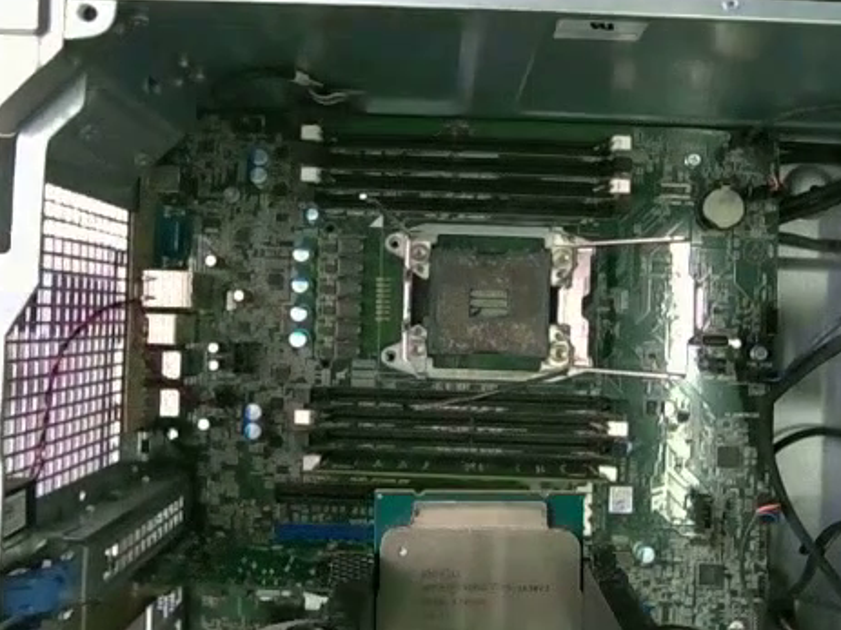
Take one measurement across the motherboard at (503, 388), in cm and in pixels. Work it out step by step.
Real span ≈ 29.6 cm
Endpoints: (141, 381), (753, 393)
Apparent span = √((753 − 141)² + (393 − 381)²) = 612 px
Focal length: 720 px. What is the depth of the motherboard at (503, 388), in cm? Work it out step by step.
Depth = focal length × real span ÷ apparent span = 720 × 29.6 ÷ 612 = 34.8 cm
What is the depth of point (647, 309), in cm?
35.5
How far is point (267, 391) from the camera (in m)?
0.354
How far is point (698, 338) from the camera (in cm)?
35.3
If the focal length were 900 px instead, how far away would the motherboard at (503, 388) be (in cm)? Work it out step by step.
Depth = focal length × real span ÷ apparent span = 900 × 29.6 ÷ 612 = 43.5 cm
